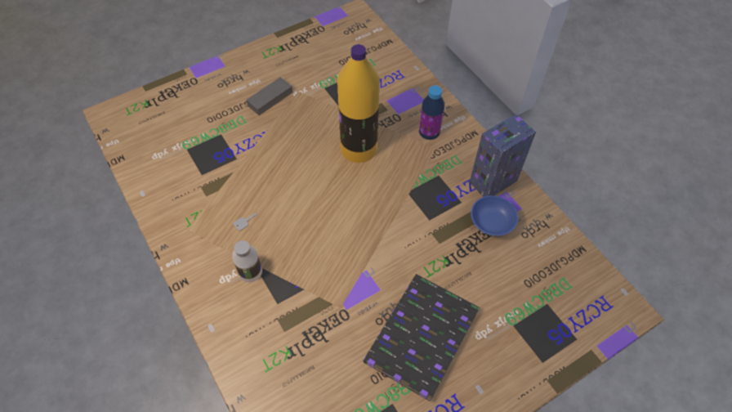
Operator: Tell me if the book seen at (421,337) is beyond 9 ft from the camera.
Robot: nope
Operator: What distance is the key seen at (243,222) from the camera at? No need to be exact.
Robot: around 4 ft
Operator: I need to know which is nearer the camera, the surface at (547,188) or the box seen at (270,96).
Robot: the box seen at (270,96)
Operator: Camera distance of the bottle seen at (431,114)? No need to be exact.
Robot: around 5 ft
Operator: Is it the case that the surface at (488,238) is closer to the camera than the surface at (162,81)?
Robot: yep
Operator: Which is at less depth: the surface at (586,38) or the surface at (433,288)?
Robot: the surface at (433,288)
